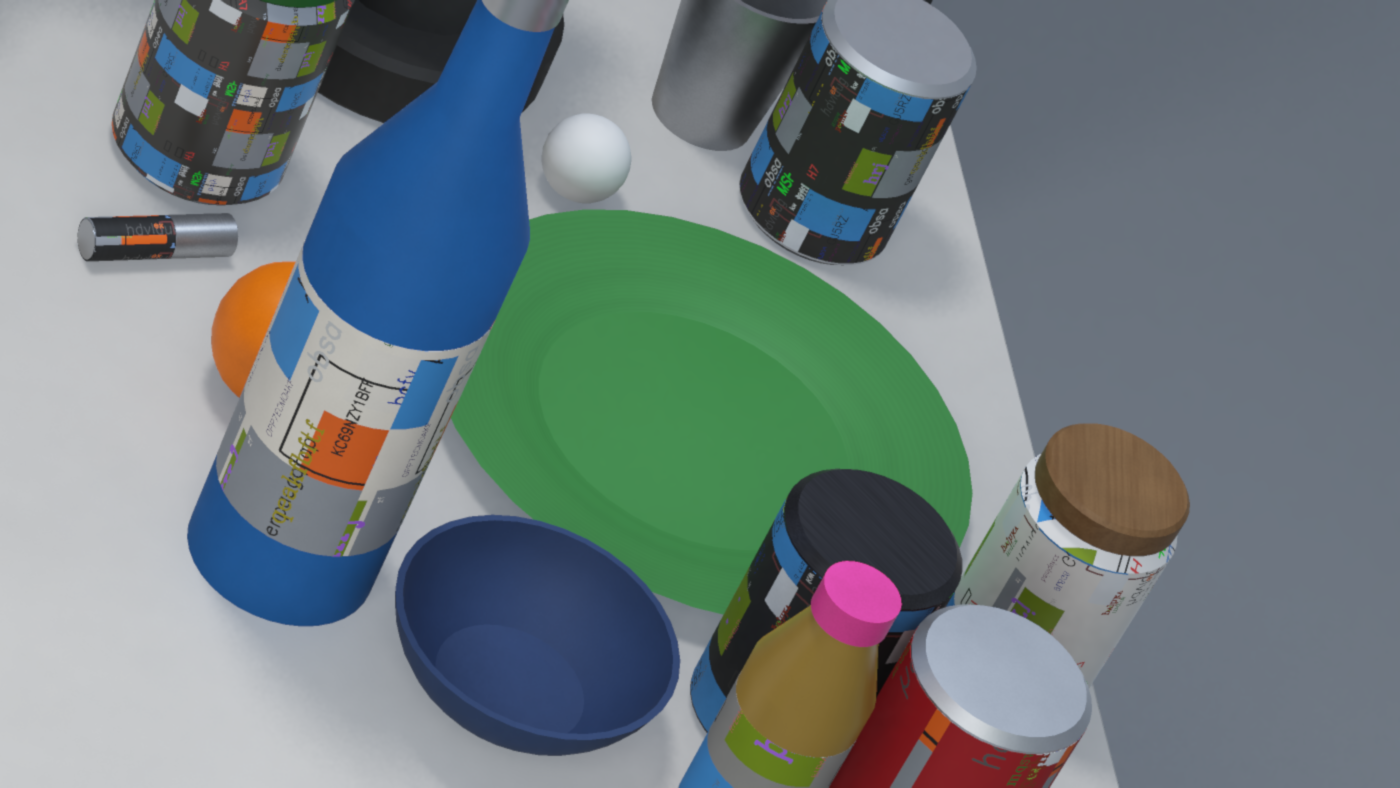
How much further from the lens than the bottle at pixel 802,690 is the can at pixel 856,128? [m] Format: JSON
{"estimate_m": 0.34}
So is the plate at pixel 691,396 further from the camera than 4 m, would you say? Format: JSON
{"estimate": false}
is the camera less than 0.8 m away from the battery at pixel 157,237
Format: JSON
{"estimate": false}
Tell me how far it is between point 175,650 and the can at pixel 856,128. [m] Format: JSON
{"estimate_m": 0.44}
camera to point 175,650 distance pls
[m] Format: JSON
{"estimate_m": 1.60}
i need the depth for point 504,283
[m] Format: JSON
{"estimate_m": 1.54}
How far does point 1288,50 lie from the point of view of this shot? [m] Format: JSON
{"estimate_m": 3.88}
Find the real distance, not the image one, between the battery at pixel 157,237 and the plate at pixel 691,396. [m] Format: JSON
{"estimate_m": 0.24}
